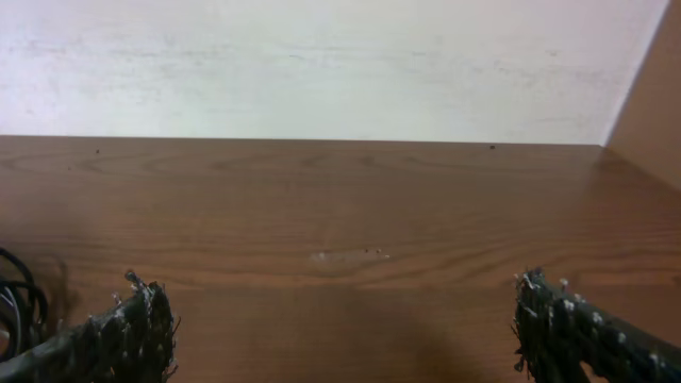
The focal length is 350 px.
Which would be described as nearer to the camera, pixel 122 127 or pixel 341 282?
pixel 341 282

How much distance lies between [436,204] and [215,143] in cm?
38.1

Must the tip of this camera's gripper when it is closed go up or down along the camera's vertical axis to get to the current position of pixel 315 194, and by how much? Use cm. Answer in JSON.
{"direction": "up", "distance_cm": 2.9}

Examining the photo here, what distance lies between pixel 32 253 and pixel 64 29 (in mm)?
351

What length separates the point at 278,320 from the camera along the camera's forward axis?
0.950 ft

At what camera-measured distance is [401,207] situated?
443mm

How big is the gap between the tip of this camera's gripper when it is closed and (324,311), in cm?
21.7

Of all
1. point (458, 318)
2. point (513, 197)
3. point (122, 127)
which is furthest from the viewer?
point (122, 127)

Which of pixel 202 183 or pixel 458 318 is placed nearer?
pixel 458 318

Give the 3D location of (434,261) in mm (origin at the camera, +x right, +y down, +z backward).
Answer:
(102, 74, -360)

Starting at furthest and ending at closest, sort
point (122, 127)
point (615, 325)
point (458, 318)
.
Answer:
point (122, 127)
point (458, 318)
point (615, 325)

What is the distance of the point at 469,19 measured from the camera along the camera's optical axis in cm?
52.8

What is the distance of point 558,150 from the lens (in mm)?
623

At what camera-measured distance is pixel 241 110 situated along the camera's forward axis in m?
0.579

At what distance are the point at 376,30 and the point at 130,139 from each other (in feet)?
1.470

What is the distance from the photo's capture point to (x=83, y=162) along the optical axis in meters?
0.516

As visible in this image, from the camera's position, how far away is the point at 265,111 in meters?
0.583

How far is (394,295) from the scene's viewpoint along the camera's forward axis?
31.8 centimetres

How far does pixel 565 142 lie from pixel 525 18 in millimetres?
252

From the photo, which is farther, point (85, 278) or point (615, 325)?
point (85, 278)

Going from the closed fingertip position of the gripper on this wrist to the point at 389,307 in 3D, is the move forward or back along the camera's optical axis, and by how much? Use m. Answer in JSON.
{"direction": "forward", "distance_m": 0.211}

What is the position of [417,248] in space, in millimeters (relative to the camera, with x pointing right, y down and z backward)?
(87, 64, -376)

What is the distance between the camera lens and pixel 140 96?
1.830ft

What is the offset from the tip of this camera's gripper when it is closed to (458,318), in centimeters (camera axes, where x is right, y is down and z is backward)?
(10.5, 7.7, -20.3)

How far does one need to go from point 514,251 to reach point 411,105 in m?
0.310

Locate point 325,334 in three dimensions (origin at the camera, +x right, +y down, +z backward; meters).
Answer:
(-0.010, 0.117, -0.280)

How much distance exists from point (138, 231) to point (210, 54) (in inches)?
11.64
